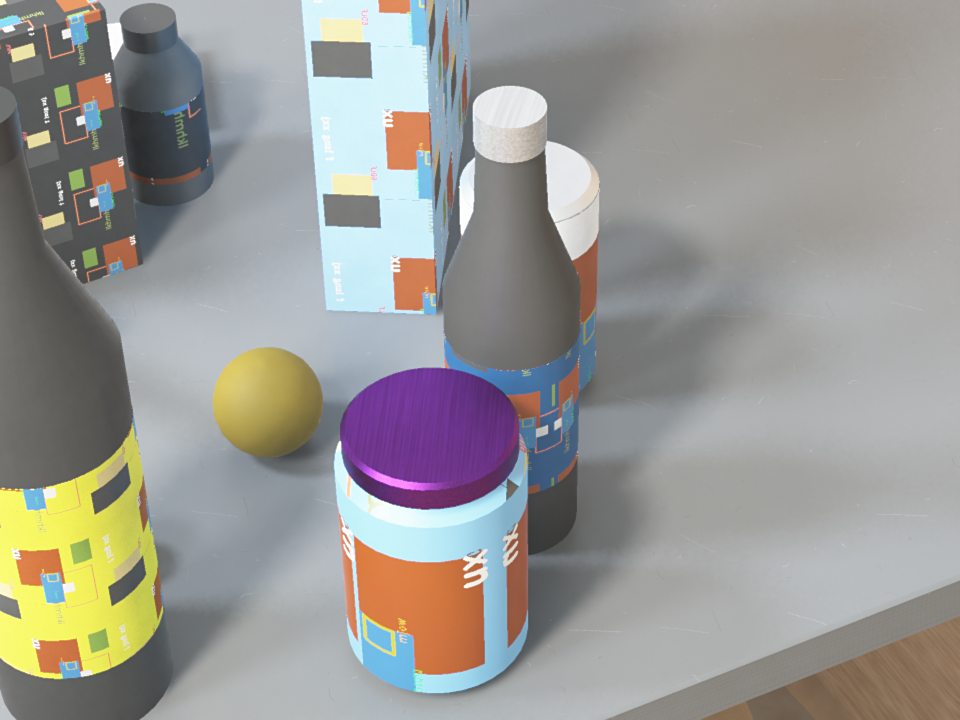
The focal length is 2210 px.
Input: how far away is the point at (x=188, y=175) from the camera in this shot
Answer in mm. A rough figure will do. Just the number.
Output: 1221
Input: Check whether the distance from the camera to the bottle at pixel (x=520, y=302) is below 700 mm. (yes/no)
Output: No
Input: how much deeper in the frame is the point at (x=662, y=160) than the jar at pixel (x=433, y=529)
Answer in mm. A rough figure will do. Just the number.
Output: 367
